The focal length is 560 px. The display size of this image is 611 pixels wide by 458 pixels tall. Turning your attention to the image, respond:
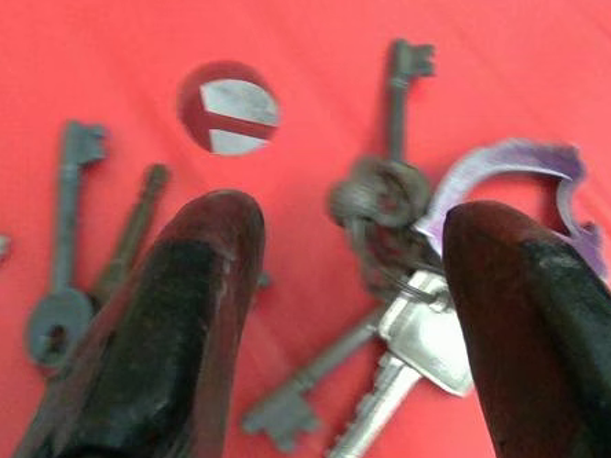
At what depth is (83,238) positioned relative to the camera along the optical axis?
142mm

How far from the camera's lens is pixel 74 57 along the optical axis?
15.8 centimetres

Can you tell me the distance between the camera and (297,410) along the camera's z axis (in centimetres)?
12.4

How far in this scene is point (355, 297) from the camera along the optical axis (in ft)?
0.448

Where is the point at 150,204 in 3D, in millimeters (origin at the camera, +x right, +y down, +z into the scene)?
(-40, -6, 144)

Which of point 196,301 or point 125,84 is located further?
point 125,84

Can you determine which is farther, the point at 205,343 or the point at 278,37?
the point at 278,37

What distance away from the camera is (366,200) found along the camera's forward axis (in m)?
0.139

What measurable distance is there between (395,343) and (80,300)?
73mm

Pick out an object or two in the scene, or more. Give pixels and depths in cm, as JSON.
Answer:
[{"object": "purple clip", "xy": [512, 168], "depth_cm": 14.7}]

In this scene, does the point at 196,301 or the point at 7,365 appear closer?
the point at 196,301

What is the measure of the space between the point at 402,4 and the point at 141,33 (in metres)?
0.079

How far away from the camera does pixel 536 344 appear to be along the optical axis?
0.210 feet

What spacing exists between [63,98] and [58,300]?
0.057m

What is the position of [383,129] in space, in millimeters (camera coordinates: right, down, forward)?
(21, -27, 152)

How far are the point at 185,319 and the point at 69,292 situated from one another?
83 mm

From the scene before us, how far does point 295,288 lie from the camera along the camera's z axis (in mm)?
137

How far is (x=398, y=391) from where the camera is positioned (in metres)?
0.124
